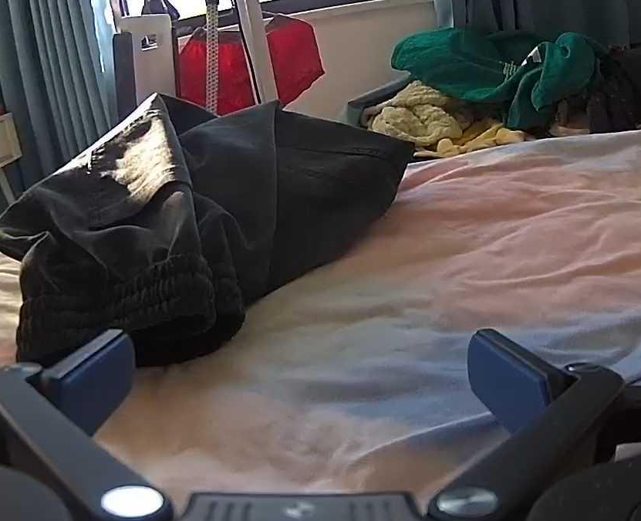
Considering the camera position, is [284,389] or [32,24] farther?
[32,24]

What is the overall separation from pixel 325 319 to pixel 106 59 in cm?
159.2

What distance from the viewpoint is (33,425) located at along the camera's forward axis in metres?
0.072

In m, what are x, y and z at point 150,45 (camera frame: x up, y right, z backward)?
(0.463, -0.372, -1.153)

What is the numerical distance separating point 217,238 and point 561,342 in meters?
0.274

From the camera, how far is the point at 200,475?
0.307 m

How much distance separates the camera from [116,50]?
3.368 feet

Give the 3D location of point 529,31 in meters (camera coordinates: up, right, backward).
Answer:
(0.667, 0.629, -1.534)

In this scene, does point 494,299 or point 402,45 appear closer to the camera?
point 494,299

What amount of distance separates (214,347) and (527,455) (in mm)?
386

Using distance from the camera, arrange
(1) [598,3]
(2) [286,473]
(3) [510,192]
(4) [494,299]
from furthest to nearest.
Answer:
(1) [598,3] → (3) [510,192] → (4) [494,299] → (2) [286,473]

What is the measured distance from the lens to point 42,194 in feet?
1.669

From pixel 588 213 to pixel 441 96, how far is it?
1.028 meters

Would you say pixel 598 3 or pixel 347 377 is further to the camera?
pixel 598 3

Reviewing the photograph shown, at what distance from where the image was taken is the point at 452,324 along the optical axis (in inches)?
16.41

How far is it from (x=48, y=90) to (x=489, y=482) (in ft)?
6.637

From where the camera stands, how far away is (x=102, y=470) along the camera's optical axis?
0.065 m

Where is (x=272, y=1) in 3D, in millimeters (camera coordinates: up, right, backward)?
(861, -157, -1777)

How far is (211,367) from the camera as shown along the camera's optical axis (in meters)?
0.419

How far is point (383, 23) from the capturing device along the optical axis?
169.5 centimetres

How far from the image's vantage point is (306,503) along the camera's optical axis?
0.198ft

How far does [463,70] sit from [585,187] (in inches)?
39.04

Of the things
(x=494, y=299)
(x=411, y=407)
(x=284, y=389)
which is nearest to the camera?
(x=411, y=407)
